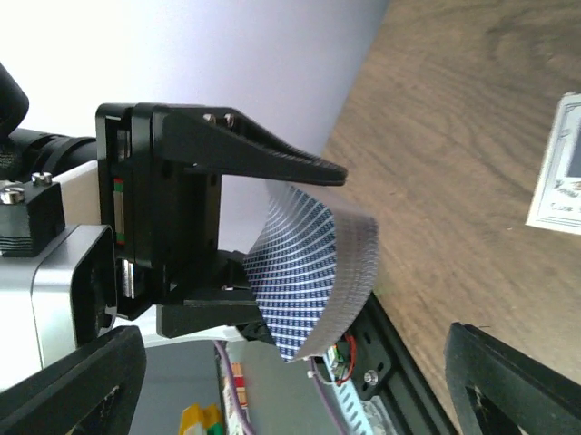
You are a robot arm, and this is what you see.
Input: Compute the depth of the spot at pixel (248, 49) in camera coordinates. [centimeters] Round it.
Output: 53 cm
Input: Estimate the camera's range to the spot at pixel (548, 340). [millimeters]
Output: 238 mm
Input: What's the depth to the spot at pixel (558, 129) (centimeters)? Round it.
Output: 24 cm
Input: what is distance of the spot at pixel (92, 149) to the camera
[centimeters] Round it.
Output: 17 cm
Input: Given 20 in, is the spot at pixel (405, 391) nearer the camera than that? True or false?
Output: True
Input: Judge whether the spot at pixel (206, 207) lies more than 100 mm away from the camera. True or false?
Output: True
